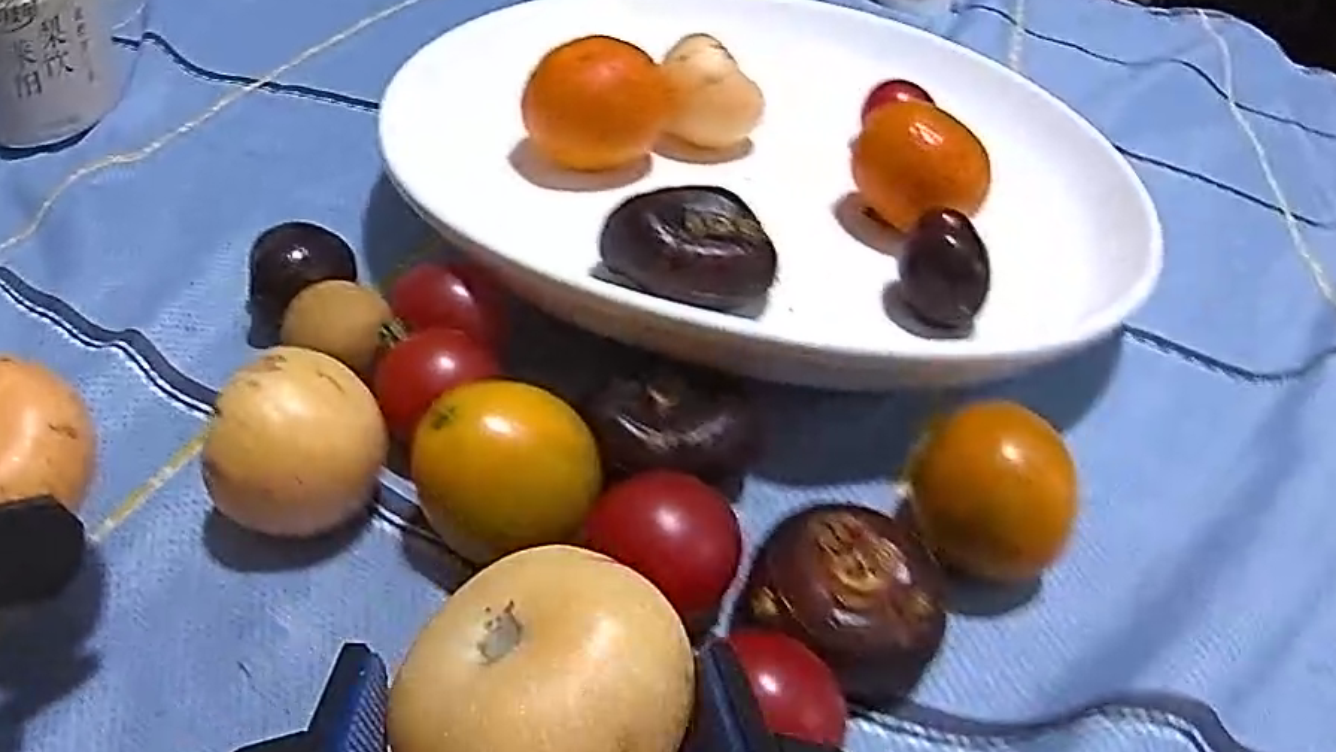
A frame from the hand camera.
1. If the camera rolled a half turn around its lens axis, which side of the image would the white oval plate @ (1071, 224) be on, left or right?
Left
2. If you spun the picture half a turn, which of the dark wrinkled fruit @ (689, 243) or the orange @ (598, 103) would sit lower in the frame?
The orange
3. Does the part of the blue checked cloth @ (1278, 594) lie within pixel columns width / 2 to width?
Yes
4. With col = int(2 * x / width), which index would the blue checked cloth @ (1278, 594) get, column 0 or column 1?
Column 1
